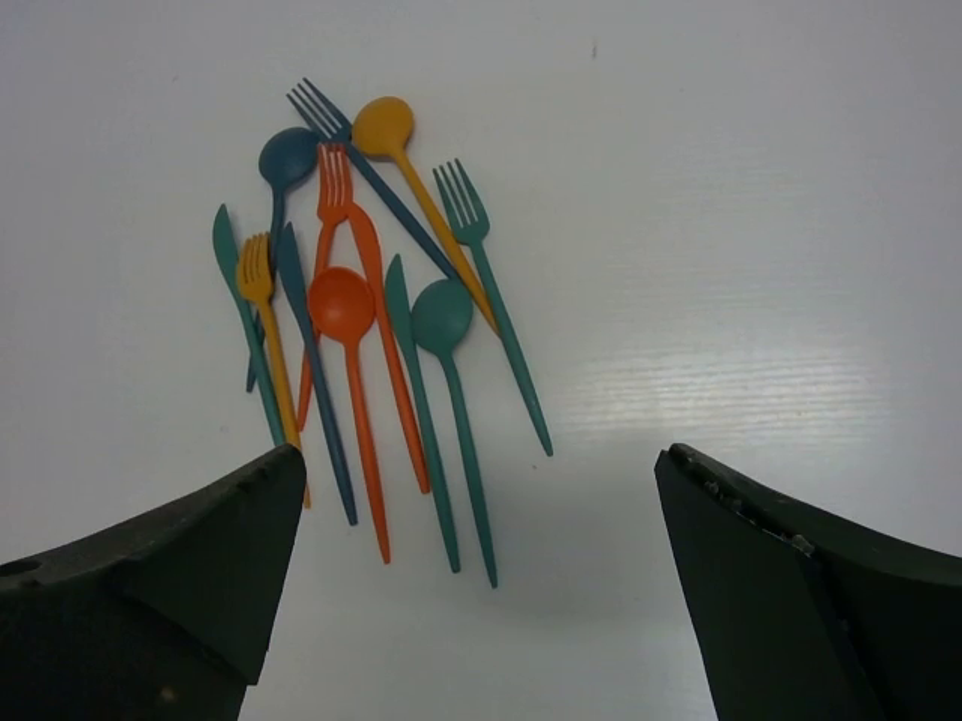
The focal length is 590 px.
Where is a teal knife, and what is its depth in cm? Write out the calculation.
Position in the image: (396, 289)
Edge pixels: (390, 264), (452, 571)
Size in pixels = sqrt((452 - 390)^2 + (571 - 264)^2) = 313 px
Real size: about 18.1 cm
Distance = focal length * real size / size in pixels = 590 * 18.1 / 313 = 34.1 cm
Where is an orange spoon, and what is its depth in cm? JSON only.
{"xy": [338, 296], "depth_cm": 35.2}
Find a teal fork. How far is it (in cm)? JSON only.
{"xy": [466, 211], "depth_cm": 34.8}
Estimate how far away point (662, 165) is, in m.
0.327
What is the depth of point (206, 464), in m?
0.371
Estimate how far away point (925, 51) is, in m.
0.303
